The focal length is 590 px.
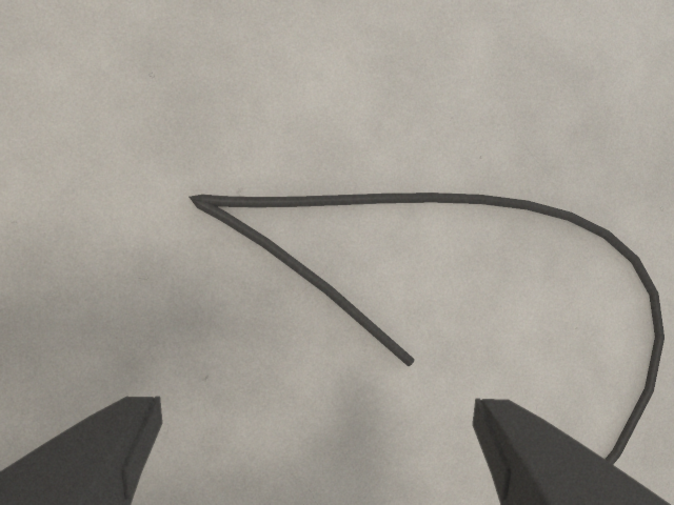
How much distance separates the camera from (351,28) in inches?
9.09

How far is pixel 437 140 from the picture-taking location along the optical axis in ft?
0.79

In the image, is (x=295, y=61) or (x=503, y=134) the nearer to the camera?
(x=295, y=61)

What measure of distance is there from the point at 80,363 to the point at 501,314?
0.17 metres

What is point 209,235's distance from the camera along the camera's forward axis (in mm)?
218

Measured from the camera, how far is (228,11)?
0.717ft

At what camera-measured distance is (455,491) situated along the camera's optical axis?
245 mm

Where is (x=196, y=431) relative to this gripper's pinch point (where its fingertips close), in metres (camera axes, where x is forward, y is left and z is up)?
(0.097, 0.048, -0.034)

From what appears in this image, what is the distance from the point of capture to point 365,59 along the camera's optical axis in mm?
233

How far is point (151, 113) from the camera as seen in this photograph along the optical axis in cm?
21.2

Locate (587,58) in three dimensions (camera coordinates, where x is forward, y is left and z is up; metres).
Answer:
(0.259, -0.110, 0.086)

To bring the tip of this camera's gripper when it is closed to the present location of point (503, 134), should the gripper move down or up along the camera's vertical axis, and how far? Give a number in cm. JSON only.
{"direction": "up", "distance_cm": 8.3}

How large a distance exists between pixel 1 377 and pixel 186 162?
9.7 centimetres

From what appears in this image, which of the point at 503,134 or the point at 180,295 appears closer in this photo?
the point at 180,295

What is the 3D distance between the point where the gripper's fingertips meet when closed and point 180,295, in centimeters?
11.0

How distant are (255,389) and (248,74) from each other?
0.12 metres

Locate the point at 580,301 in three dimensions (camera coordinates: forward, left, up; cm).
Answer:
(26.0, -10.8, -2.2)

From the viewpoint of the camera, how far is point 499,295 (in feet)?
0.82

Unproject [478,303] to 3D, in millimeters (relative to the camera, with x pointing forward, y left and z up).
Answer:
(247, -60, -22)

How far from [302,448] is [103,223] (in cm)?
11.3

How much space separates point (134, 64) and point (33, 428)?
0.13 m

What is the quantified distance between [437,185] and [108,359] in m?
0.14

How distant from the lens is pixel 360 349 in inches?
9.20
